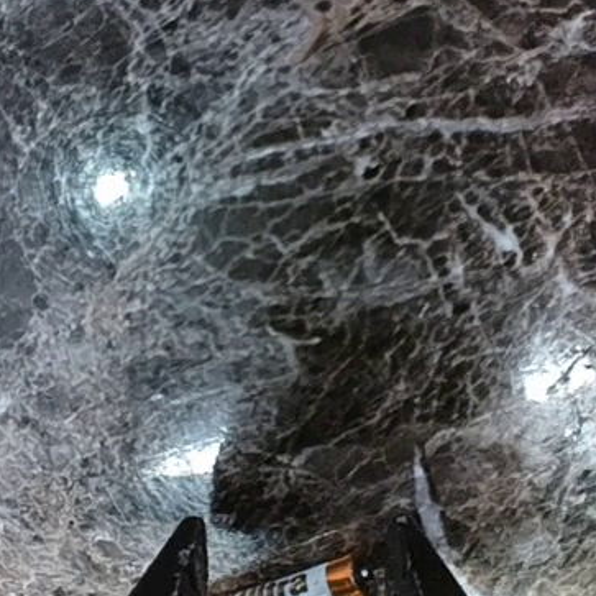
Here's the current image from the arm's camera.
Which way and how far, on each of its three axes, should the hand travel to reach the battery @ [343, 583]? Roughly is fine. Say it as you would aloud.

One centimetre right, one centimetre down, one centimetre back

